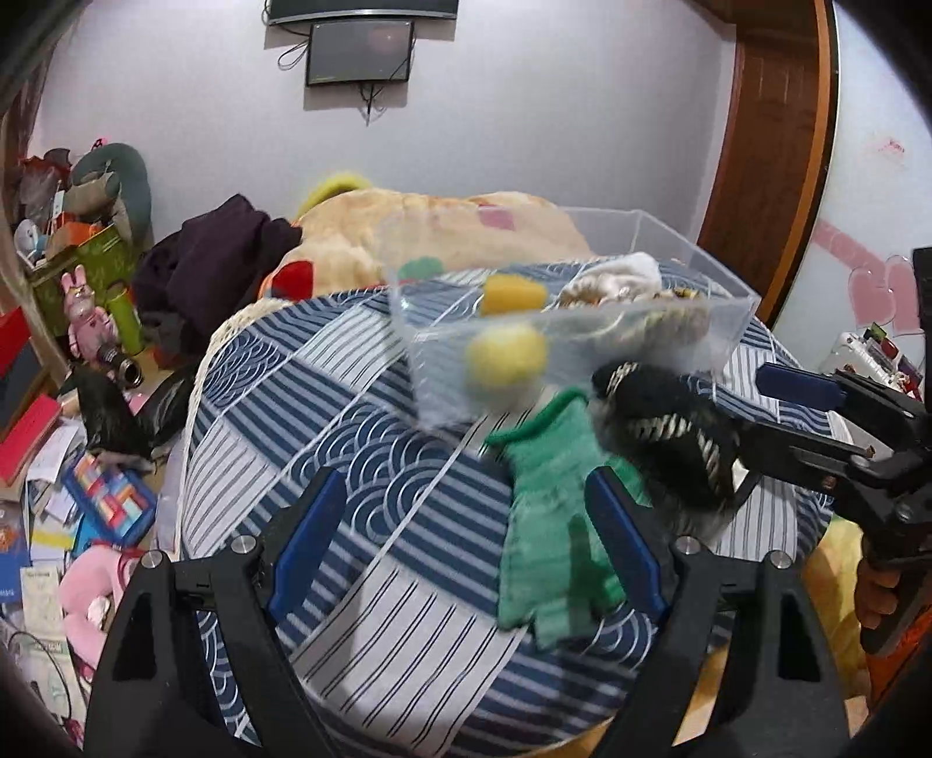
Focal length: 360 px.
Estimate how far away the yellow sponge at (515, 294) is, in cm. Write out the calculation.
Physical span ~ 4.1 cm
Edge pixels: (483, 294), (548, 294)
Span in pixels = 548 - 483 = 65 px
Depth = focal length * physical span / span in pixels = 360 * 4.1 / 65 = 22.7 cm
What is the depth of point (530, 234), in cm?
30.2
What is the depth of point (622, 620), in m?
0.124
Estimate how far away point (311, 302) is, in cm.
30.3
